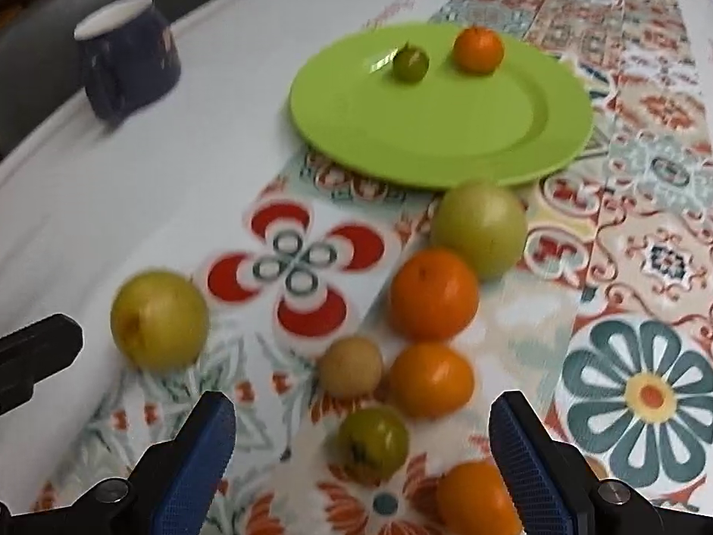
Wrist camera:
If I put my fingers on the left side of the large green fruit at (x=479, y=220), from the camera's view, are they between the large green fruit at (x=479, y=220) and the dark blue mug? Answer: yes
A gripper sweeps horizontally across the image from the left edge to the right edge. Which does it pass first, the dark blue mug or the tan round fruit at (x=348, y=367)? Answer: the dark blue mug
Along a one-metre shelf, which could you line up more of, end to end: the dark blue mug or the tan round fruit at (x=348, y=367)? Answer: the tan round fruit
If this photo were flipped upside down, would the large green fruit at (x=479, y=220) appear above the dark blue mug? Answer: yes
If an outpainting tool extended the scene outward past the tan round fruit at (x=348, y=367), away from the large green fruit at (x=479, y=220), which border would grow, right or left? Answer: left
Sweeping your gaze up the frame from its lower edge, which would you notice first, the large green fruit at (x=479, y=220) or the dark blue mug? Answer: the large green fruit
